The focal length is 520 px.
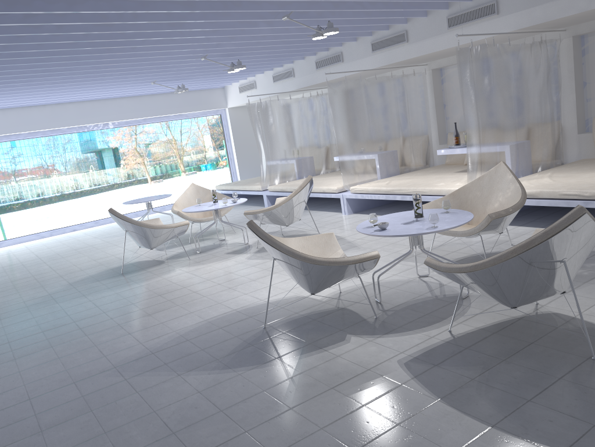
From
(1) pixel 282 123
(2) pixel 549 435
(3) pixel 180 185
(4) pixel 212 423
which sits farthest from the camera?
(3) pixel 180 185

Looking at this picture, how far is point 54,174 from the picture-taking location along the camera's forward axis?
1142 centimetres

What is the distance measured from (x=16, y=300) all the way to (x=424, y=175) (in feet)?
17.2

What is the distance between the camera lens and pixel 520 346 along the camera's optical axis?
9.00 feet

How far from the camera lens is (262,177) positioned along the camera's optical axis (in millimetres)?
9162

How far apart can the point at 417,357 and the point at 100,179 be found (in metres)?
10.7

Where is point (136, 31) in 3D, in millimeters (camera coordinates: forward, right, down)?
(5003, -1566, -1859)

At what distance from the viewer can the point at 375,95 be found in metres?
7.52

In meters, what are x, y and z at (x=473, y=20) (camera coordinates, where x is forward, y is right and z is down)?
(6.12, 2.09, -2.41)

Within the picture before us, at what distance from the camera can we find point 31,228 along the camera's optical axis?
36.9ft

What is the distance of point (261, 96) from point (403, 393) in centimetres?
873

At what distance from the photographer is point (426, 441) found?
208cm

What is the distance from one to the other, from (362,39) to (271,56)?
4.87 ft

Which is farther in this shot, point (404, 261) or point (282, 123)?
point (282, 123)

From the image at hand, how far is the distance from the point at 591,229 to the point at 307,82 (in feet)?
23.5

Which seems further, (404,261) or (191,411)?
(404,261)

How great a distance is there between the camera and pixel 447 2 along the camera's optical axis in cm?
636

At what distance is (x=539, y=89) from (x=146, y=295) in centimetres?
498

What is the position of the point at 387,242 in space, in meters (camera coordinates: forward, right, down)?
(5.39, 0.94, 0.20)

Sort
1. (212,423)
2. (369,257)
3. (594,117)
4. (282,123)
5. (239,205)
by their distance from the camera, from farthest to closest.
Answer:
(239,205), (282,123), (594,117), (369,257), (212,423)

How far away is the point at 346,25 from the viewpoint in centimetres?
643

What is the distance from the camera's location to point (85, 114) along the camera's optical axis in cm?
1003
